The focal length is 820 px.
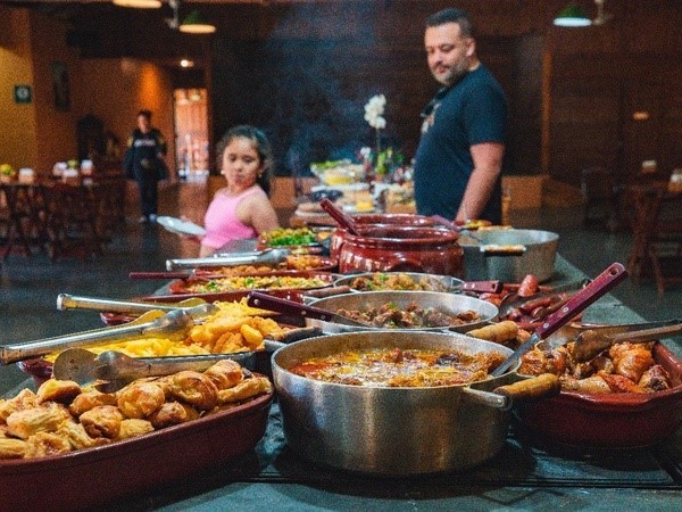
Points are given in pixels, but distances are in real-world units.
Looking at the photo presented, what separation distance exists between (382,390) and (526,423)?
308 millimetres

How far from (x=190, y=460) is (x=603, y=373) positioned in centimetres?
64

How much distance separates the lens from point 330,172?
6.25 meters

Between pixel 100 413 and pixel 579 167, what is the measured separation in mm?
13315

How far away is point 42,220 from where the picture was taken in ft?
32.3

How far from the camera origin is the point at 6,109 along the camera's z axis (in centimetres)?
1280

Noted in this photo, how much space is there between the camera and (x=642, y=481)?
1.12 m

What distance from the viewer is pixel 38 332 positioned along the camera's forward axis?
527 cm

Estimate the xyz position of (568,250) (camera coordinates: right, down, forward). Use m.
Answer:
(2.40, -0.05, 8.64)

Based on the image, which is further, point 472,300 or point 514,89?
point 514,89

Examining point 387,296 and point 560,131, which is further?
point 560,131

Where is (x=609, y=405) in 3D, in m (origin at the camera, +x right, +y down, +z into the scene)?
(0.38, 0.21, 1.16)

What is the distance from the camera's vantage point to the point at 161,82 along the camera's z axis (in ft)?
60.6

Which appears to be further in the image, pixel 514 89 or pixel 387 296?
pixel 514 89

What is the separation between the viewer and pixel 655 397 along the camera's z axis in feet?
3.77

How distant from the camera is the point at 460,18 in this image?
10.3ft

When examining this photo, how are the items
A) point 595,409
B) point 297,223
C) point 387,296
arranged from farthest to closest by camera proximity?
point 297,223
point 387,296
point 595,409

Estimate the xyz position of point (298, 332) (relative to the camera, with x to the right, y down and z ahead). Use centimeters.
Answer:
(-7, 13, 139)

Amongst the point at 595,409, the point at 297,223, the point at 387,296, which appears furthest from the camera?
the point at 297,223

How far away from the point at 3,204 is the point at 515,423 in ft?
40.2

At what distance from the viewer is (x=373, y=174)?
6.34 meters

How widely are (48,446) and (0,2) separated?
507 inches

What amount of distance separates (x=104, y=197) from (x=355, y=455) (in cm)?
931
